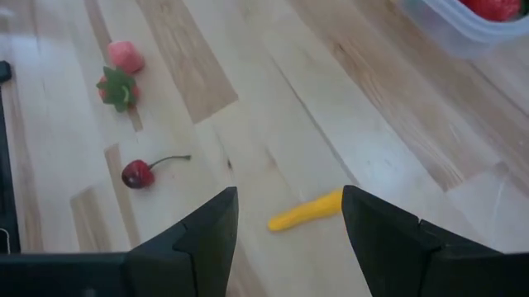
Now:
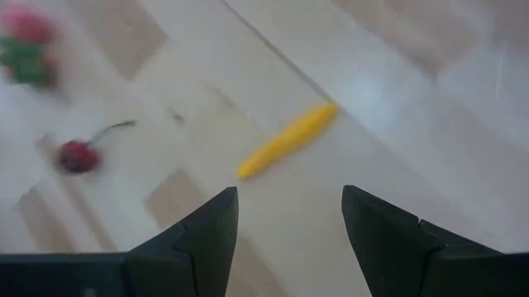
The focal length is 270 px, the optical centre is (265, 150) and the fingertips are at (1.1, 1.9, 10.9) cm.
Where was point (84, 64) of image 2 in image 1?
[162, 99]
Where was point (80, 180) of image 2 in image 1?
[132, 193]
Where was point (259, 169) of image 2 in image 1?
[286, 226]
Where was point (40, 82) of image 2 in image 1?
[124, 106]
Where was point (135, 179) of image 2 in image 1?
[180, 205]
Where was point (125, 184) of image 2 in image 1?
[170, 207]
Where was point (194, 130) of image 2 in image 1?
[239, 179]
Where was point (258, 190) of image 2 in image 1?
[281, 244]
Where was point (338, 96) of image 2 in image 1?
[361, 176]
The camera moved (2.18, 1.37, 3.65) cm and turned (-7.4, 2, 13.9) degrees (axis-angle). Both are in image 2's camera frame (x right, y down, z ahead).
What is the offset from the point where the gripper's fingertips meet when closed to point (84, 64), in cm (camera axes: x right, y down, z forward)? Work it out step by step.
Match in image 1: (162, 99)
Lens distortion: small
Corrected for the turn = (162, 99) rotated by (7.4, -2, -13.9) degrees = (134, 90)
Shift in x = 134 - 84 = 50 px
Pixels from centre = 134 - 265 = -131 px
Depth = (focal length * move right - pixels from centre * move ahead) / shift = (270 * 2.18 - (-131) * 3.65) / 50 = (588.6 - (-478.15)) / 50 = 1066.75 / 50 = 21.3 cm
Right of the camera ~ -14.5 cm
Down from the camera ~ -6.9 cm
Offset = (right, down, depth) - fingertips = (-14.5, -6.9, 21.3) - (1.1, 1.9, 10.9) = (-15.6, -8.8, 10.4) cm
Between the fingers? no
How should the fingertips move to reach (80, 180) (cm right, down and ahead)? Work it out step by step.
Match in image 1: (132, 193)
Lens distortion: small
Corrected for the turn = (132, 193) rotated by (7.4, -2, -13.9) degrees = (133, 190)
Shift in x = 133 - 80 = 53 px
Pixels from centre = 133 - 265 = -132 px
Depth = (focal length * move right - pixels from centre * move ahead) / shift = (270 * 2.18 - (-132) * 3.65) / 53 = (588.6 - (-481.8)) / 53 = 1070.4 / 53 = 20.2 cm
Right of the camera ~ -14.1 cm
Down from the camera ~ 2.3 cm
Offset = (right, down, depth) - fingertips = (-14.1, 2.3, 20.2) - (1.1, 1.9, 10.9) = (-15.2, 0.4, 9.3) cm
Between the fingers? no
